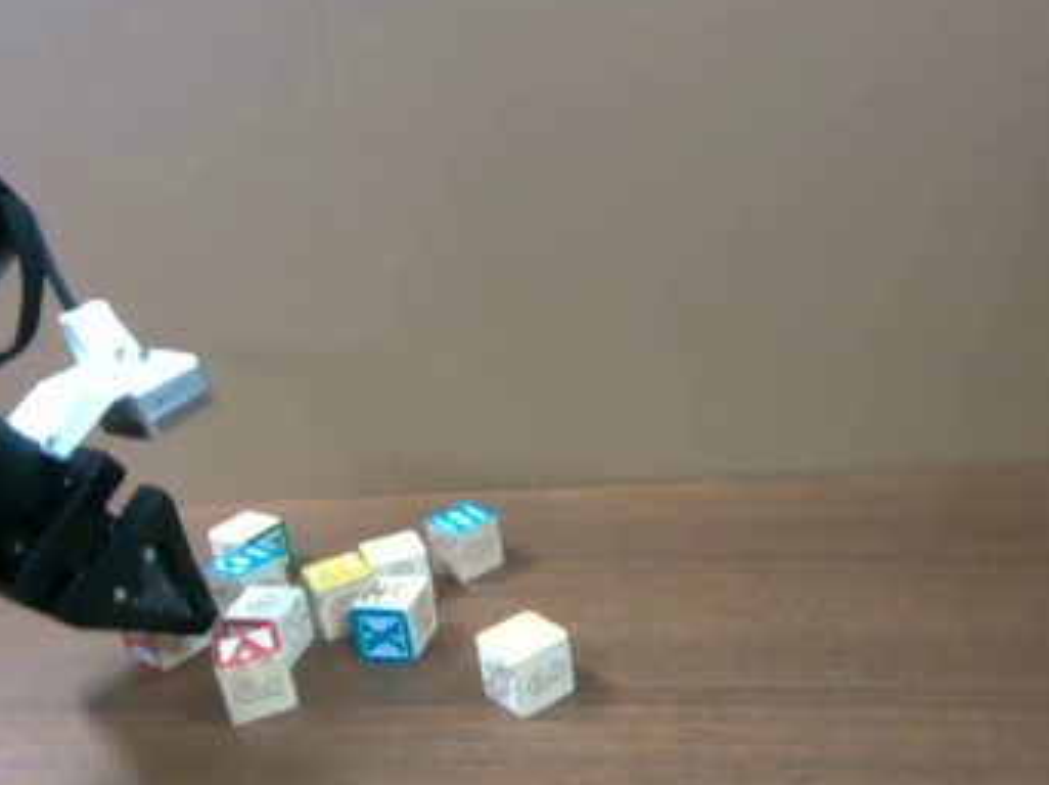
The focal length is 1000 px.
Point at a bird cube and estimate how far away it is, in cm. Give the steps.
Location: (394, 614)
Opposite edges: (351, 619), (437, 619)
Size in the image = 437 − 351 = 86 px
Physical size ≈ 3.9 cm
Distance from the camera = focal length × physical size ÷ size in the image = 1000 × 3.9 ÷ 86 = 45.3 cm
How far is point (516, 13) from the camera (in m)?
0.522
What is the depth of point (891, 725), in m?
0.393
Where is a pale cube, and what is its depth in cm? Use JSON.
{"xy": [394, 553], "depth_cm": 50.4}
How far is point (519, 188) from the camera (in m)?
0.563
